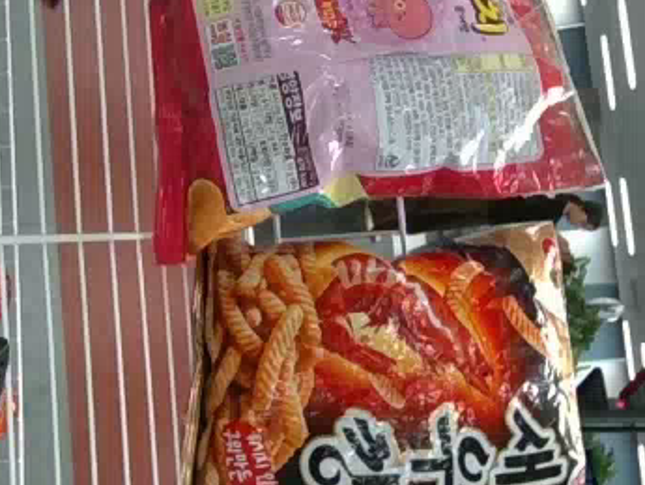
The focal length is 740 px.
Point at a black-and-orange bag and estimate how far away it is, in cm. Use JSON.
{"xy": [389, 396], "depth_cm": 34.7}
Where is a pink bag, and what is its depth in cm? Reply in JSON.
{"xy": [343, 70], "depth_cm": 34.5}
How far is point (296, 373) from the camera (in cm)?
34.9
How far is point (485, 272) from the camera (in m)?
0.371
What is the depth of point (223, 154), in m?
0.334
